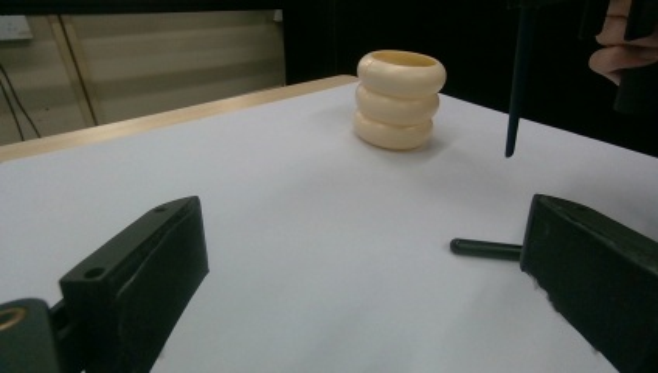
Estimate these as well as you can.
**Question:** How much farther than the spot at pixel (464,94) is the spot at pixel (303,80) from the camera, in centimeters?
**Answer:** 51.4 centimetres

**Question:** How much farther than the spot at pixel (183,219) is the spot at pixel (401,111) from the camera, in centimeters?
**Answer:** 29.8 centimetres

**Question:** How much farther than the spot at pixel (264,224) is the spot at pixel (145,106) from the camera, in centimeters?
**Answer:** 117.2 centimetres

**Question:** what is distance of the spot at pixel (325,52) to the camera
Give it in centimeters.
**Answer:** 152.6 centimetres

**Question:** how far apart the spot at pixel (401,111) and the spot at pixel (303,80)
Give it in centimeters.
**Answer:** 125.3 centimetres

